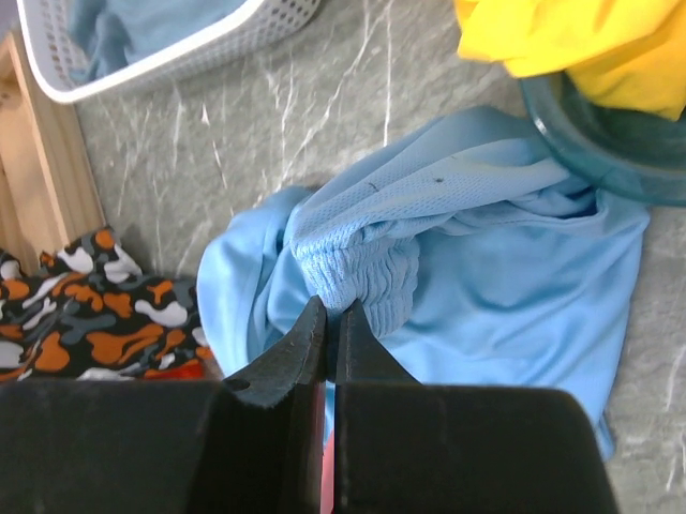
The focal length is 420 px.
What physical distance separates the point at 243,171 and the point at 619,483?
405mm

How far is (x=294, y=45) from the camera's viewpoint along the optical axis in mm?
378

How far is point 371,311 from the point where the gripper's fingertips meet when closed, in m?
0.012

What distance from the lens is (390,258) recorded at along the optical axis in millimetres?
154

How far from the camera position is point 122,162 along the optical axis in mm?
519

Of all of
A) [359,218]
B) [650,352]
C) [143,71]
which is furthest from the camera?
[143,71]

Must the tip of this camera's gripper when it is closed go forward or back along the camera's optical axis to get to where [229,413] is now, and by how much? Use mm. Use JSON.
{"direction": "back", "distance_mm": 111}

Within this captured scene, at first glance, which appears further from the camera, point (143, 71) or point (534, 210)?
point (143, 71)

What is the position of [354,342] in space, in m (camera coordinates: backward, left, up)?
(-0.099, -0.001, -0.020)

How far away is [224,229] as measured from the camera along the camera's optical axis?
44.7 centimetres

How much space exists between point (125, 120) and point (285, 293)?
1.154ft

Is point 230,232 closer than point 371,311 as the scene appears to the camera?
No

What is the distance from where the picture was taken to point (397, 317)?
0.542ft

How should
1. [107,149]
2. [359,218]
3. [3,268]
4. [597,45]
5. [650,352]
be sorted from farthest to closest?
1. [3,268]
2. [107,149]
3. [650,352]
4. [597,45]
5. [359,218]

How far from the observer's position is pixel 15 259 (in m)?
0.622

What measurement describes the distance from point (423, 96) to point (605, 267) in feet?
0.584

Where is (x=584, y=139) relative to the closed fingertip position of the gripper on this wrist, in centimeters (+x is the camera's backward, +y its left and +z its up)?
(-5.5, -12.0, 7.5)

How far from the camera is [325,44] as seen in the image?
1.188 ft

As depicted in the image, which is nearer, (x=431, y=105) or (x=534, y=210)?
(x=534, y=210)

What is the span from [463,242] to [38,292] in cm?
47.1

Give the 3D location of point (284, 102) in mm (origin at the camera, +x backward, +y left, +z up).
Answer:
(-390, 62, 142)

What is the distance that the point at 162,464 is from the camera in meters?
0.030

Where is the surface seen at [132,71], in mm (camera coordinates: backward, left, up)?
(-359, 189, 159)

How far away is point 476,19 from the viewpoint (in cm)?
21.5

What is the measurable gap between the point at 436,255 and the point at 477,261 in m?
0.028

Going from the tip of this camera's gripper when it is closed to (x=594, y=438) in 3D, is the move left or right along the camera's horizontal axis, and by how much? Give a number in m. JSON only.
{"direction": "right", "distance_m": 0.024}

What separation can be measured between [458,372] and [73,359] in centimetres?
31.3
